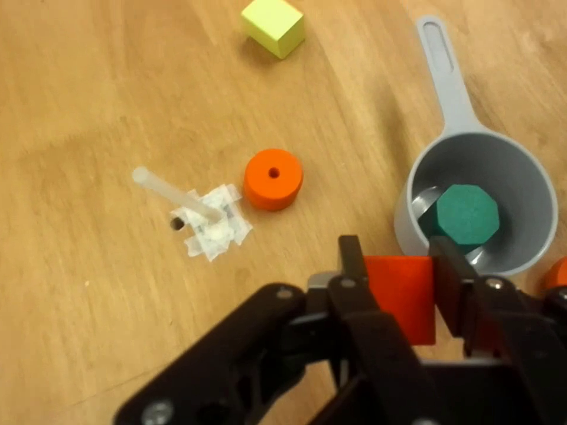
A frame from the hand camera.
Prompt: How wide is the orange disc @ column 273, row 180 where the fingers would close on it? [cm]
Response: 3.6 cm

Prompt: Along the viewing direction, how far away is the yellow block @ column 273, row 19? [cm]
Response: 30.0 cm

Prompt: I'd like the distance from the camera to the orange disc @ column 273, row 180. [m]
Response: 0.275 m

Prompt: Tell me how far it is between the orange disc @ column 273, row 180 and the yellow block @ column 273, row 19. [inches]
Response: 4.6 in

